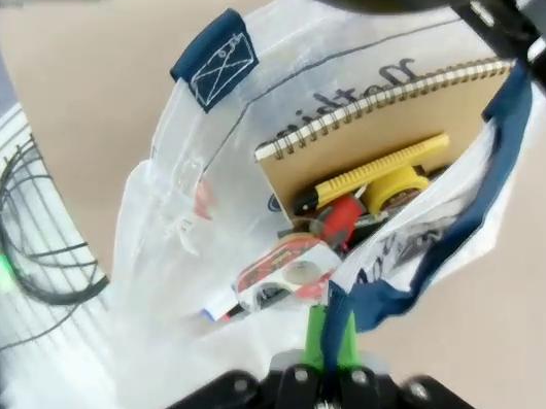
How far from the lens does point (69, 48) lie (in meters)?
0.34

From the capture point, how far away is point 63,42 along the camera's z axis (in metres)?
0.34

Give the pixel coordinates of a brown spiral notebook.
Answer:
(386, 122)

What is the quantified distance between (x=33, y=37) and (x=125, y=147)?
0.19m

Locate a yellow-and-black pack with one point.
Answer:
(386, 178)

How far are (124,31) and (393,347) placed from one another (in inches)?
17.26

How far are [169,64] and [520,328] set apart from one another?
49.7 cm

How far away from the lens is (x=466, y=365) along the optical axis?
0.37m

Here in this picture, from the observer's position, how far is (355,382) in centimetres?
9.2

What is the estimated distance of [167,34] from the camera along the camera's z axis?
1.149 feet

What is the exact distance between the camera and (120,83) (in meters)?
0.35

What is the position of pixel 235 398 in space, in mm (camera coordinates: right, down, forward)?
(-10, 51, 89)

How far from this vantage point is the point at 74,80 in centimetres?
34.2

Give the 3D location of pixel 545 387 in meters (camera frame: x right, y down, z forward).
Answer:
(0.381, 0.244, 0.376)

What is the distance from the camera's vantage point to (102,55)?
0.34 meters
